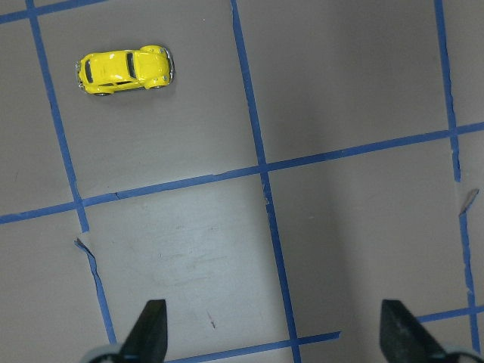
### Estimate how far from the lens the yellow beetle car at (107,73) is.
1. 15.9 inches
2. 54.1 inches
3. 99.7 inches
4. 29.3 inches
1

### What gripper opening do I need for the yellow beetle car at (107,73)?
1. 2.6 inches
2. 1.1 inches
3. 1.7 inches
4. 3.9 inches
3

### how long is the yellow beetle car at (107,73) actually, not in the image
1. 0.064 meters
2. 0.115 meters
2

